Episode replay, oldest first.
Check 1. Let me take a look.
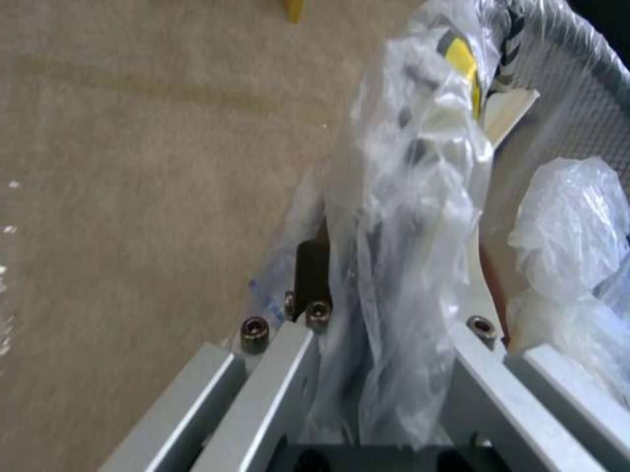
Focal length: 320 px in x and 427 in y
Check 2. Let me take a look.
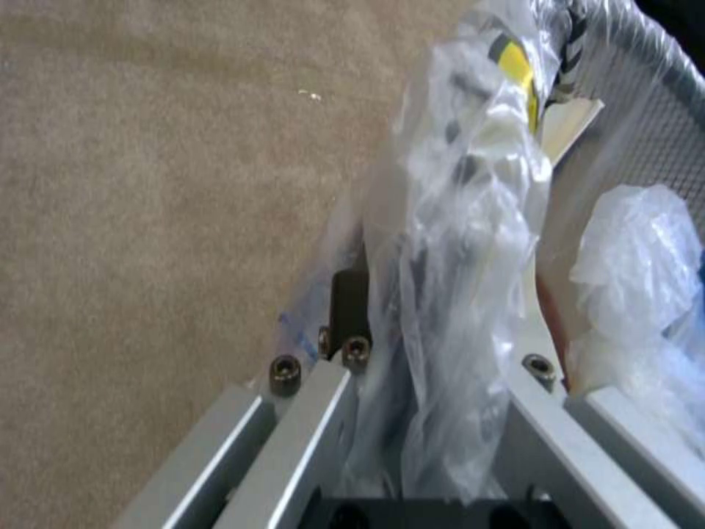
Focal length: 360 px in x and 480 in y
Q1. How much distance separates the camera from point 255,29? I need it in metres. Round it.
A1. approx. 0.61 meters

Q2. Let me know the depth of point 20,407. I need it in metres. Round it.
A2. approx. 0.32 meters

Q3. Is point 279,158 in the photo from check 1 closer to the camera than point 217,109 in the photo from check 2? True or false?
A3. false

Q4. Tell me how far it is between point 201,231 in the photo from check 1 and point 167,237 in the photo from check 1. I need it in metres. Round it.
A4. approx. 0.05 meters

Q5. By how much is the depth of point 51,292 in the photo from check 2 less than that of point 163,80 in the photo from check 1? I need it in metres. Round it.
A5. 0.25 meters

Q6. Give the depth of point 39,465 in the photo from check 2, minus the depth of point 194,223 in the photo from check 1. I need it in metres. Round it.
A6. -0.20 meters

